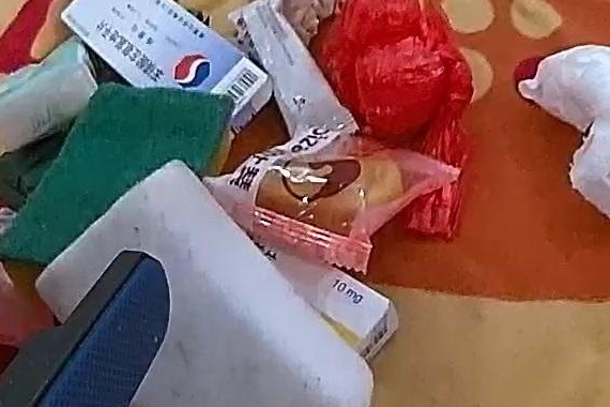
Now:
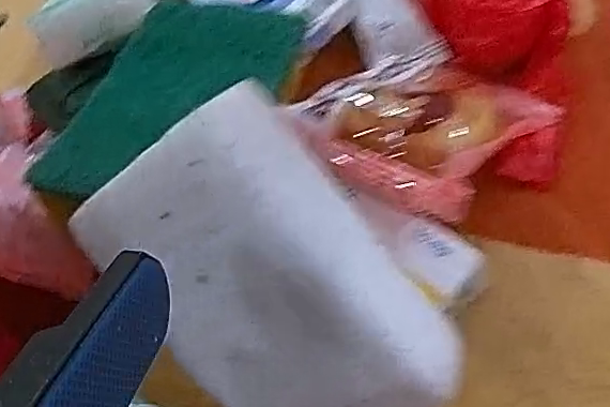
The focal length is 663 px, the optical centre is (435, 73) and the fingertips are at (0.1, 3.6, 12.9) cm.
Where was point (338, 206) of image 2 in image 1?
[263, 262]
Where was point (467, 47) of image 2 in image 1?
[373, 118]
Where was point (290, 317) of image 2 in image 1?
[225, 359]
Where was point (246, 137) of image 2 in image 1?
[182, 205]
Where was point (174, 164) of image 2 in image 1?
[122, 230]
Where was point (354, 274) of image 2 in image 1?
[278, 320]
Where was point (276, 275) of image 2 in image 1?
[211, 323]
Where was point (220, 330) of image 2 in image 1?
[167, 372]
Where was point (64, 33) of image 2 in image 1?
[16, 118]
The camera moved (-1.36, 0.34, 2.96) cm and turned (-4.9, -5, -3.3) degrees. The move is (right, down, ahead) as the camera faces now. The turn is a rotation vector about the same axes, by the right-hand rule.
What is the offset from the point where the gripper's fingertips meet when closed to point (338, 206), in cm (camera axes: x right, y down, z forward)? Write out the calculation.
Match in image 1: (263, 262)
Lens distortion: too large to triangulate
Depth: about 14.4 cm
Right of the camera = (x - centre x) * depth / focal length = (338 - 435) * 14.4 / 663 = -2.1 cm
Down from the camera = (y - centre y) * depth / focal length = (206 - 73) * 14.4 / 663 = 2.9 cm
Offset = (right, down, depth) - fingertips = (-2.1, 2.9, 14.4) - (0.1, 3.6, 12.9) = (-2.2, -0.7, 1.5) cm
Between the fingers? no
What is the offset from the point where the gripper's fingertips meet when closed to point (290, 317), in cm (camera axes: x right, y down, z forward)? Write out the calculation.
Match in image 1: (225, 359)
Lens distortion: too large to triangulate
Depth: about 13.3 cm
Right of the camera: about -3.1 cm
Down from the camera: about 5.2 cm
Offset = (right, down, depth) - fingertips = (-3.1, 5.2, 13.3) - (0.1, 3.6, 12.9) = (-3.2, 1.6, 0.4) cm
Between the fingers? maybe
